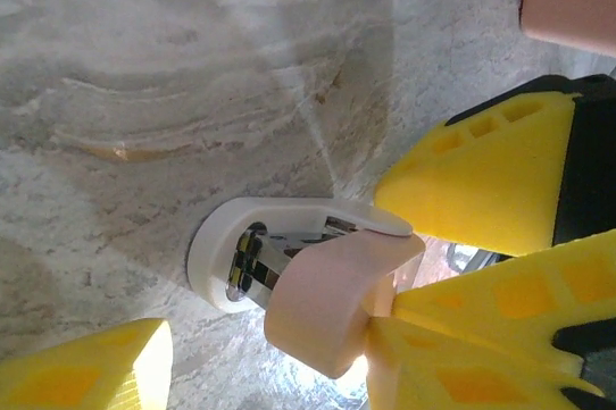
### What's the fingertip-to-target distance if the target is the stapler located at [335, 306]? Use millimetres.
~18 mm.

